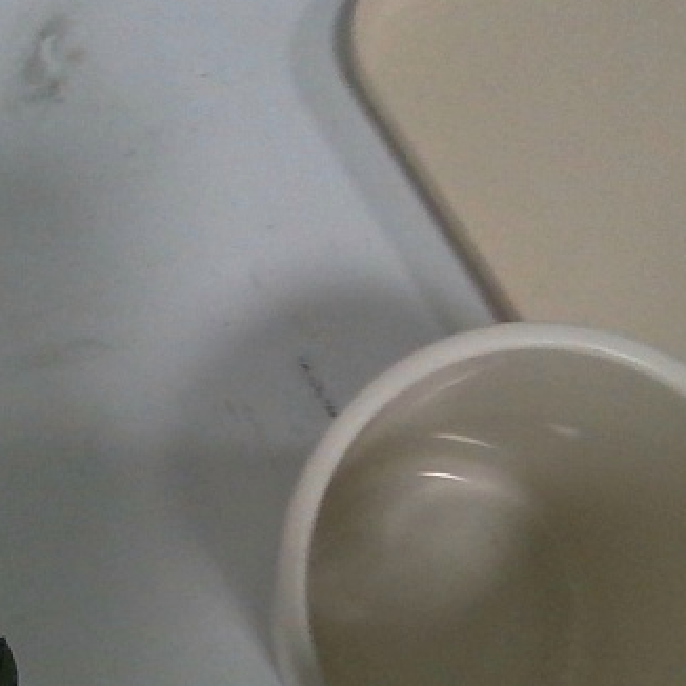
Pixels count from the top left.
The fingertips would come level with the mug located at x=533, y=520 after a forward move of 11.2 centimeters.
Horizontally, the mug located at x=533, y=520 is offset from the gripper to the right.
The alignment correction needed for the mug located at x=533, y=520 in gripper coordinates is 6.4 centimeters right and 5.6 centimeters down.
